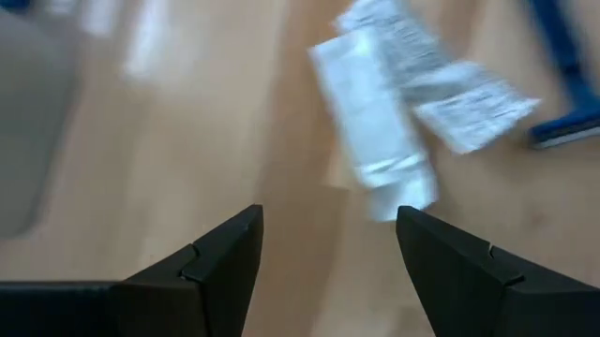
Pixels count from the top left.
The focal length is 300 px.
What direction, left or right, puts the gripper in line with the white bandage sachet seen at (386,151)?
That's right.
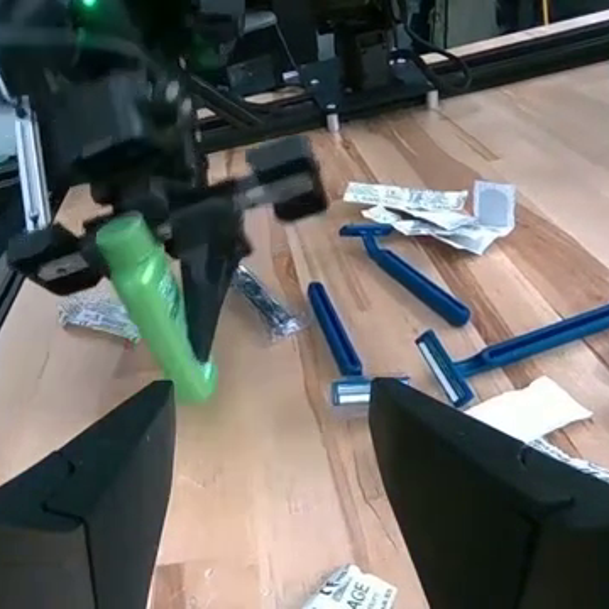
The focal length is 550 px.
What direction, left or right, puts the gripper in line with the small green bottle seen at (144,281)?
That's left.
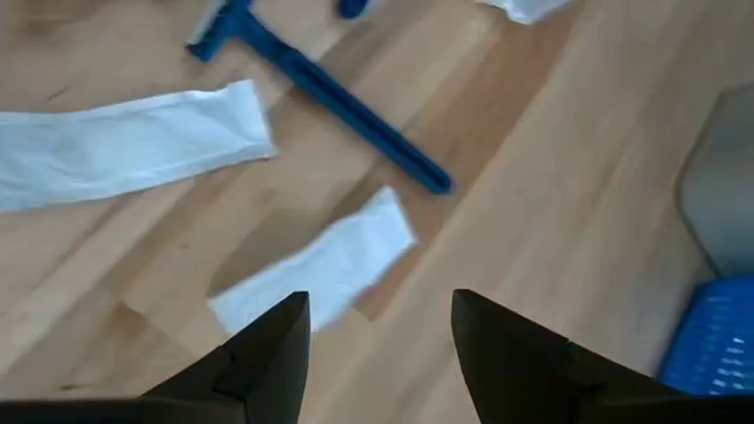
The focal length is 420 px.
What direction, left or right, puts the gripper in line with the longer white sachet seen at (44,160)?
That's left.
